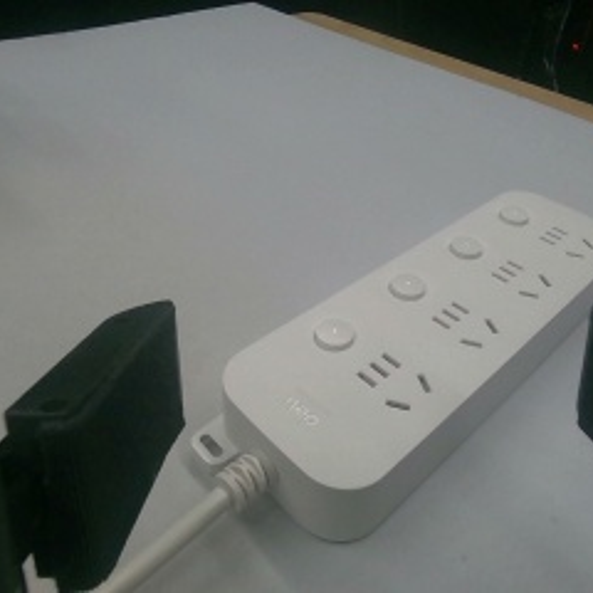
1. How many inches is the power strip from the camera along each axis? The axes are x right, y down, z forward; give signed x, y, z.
(0.5, 1.2, 7.0)
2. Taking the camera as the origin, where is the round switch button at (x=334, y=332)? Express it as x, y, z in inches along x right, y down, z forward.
(0.2, 0.5, 7.7)
